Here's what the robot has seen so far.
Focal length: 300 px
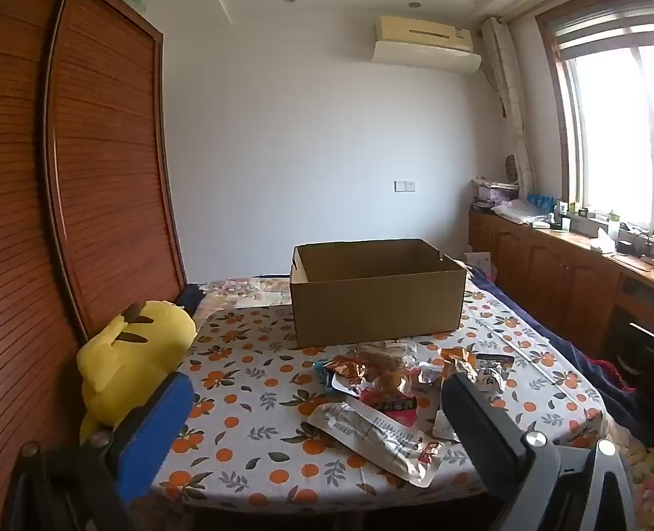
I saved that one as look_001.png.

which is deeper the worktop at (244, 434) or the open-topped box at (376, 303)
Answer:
the open-topped box
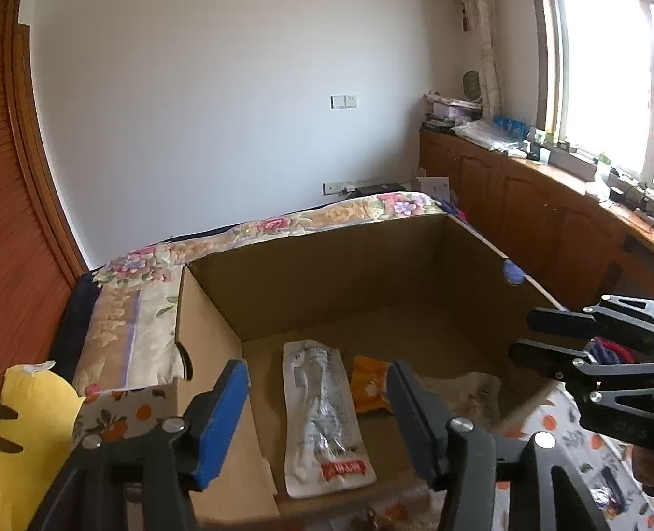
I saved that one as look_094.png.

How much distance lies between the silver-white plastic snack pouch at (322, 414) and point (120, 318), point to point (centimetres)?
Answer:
about 72 cm
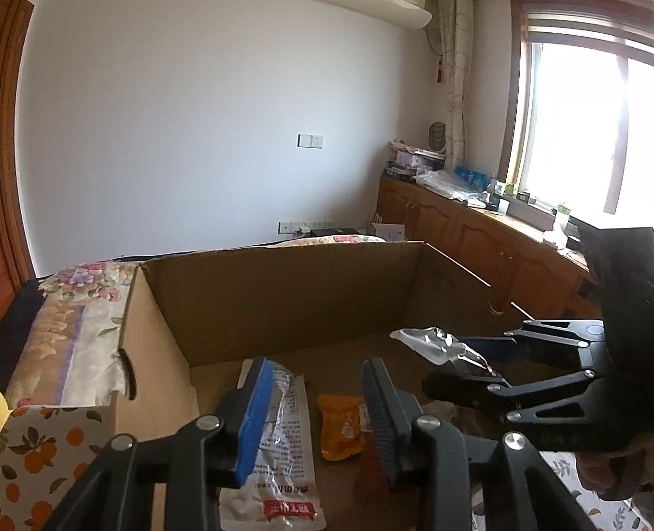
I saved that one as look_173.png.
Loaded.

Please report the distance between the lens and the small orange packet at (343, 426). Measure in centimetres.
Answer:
about 22 cm
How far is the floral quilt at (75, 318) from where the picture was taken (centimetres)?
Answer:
about 59 cm
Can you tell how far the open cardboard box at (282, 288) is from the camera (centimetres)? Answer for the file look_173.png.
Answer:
about 28 cm
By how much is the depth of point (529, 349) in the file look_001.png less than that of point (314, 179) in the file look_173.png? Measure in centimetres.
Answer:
152 cm
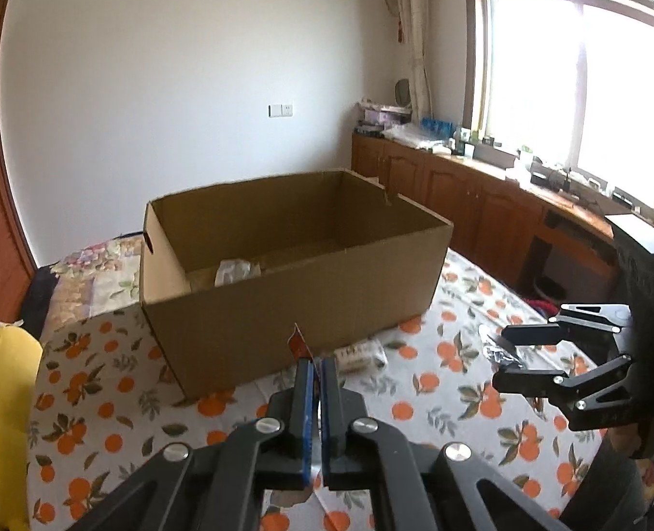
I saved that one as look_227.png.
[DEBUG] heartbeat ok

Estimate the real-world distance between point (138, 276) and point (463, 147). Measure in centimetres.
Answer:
about 183 cm
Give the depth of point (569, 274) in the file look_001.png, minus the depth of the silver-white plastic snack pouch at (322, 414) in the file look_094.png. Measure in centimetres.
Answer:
97 cm
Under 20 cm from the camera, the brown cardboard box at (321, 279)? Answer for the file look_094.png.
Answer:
nope
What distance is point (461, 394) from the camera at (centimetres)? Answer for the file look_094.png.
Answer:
about 25 cm
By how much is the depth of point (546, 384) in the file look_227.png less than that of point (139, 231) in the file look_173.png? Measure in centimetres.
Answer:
143 cm
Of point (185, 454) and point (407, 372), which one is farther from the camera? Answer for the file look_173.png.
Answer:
point (407, 372)
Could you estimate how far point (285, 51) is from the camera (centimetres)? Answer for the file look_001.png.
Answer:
about 183 cm
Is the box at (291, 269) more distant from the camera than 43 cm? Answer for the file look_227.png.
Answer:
nope
